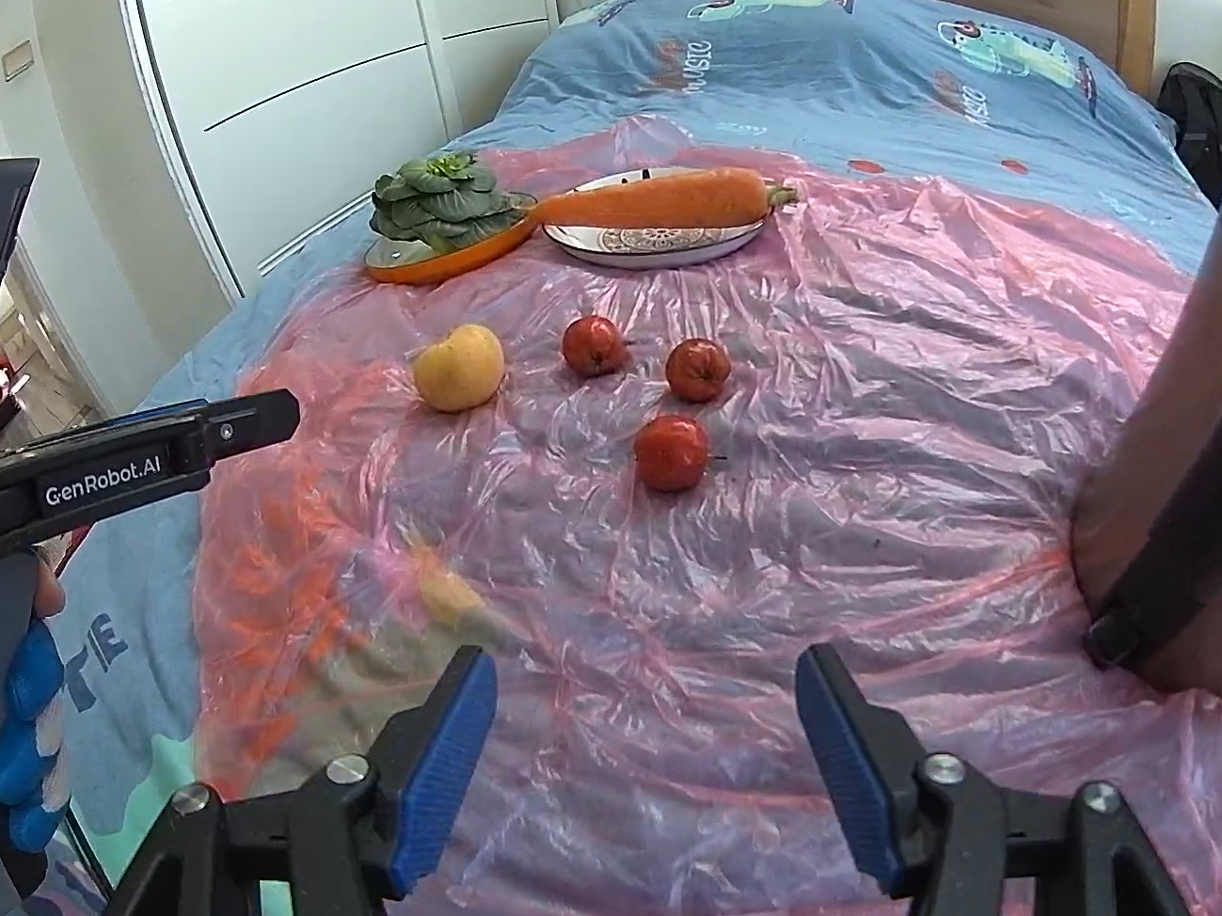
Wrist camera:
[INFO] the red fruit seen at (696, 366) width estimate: 3.2 cm
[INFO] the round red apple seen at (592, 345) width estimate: 3.4 cm
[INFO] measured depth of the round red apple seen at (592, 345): 30.5 cm
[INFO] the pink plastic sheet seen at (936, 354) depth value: 27.5 cm
